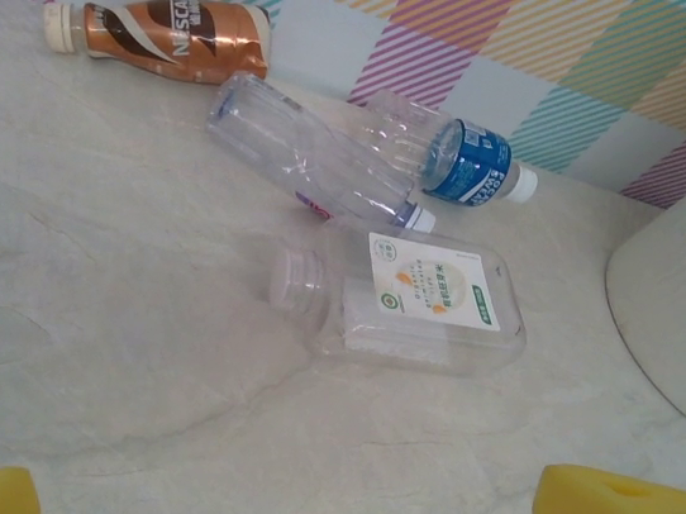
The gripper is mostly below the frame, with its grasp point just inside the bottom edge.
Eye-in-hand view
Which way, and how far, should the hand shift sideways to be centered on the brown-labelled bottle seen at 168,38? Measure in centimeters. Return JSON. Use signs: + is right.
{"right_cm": -8.2}

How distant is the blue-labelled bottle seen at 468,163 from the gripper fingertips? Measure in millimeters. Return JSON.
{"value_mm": 364}

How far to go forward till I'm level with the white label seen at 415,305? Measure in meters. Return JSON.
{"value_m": 0.203}

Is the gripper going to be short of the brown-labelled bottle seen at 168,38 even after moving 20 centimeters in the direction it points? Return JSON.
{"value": true}

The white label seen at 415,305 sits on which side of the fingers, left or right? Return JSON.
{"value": "right"}

